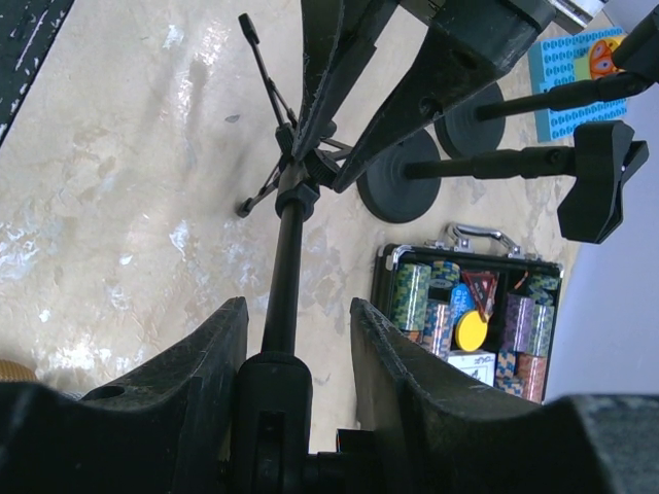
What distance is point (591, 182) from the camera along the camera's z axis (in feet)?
1.00

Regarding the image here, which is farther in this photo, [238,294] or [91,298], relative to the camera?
[238,294]

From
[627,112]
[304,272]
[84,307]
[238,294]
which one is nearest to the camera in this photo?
[84,307]

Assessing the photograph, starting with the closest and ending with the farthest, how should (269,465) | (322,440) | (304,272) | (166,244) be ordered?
(269,465), (166,244), (304,272), (322,440)

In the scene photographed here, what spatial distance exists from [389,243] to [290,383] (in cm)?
36.6

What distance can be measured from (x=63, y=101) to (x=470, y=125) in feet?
1.35

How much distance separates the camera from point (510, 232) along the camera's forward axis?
1.984ft

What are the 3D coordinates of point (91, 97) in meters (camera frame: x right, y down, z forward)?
(-0.179, -0.113, 0.325)

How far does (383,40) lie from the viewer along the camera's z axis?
46.6 centimetres

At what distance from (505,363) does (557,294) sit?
0.13 metres

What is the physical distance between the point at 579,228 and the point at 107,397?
319mm

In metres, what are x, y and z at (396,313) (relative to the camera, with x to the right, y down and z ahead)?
(0.068, 0.068, 0.464)

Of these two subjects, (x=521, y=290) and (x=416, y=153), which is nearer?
(x=416, y=153)

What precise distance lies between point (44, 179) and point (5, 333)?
116 millimetres

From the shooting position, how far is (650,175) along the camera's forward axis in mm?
692

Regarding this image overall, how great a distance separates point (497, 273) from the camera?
0.56 m

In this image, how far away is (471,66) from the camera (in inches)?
5.20

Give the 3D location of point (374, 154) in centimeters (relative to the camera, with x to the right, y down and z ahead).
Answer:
(1.8, -3.8, 18.6)

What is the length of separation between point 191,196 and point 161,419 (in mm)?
333

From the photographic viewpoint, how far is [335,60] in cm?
17.1

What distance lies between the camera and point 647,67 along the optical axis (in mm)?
358

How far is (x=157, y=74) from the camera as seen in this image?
350 mm

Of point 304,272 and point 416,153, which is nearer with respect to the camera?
point 304,272
